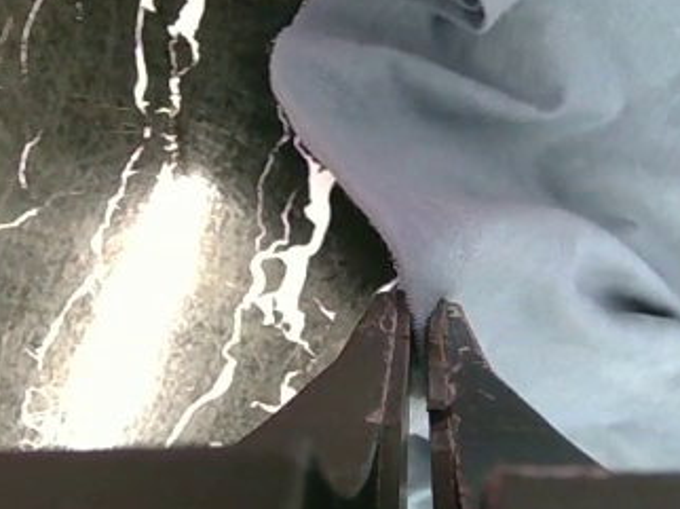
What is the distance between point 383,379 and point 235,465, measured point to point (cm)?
Around 6.8 centimeters.

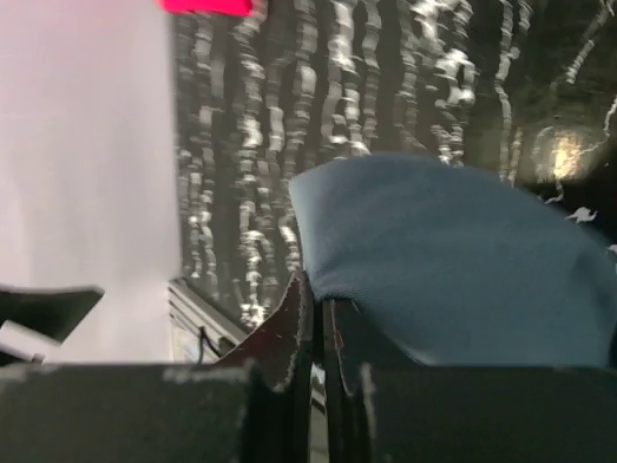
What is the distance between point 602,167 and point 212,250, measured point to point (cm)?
Around 57.6 centimeters.

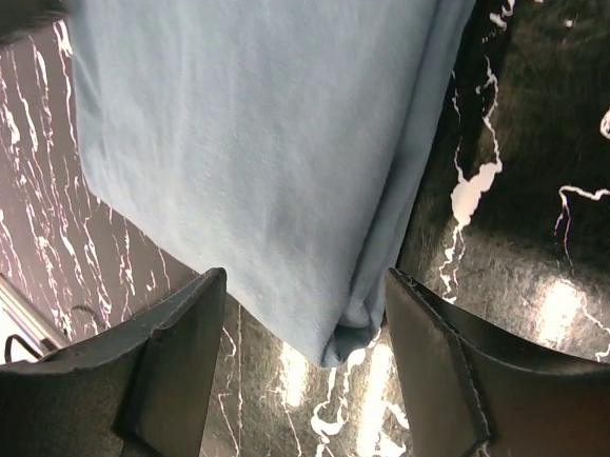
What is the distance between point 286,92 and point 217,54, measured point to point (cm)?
Around 3.9 centimeters.

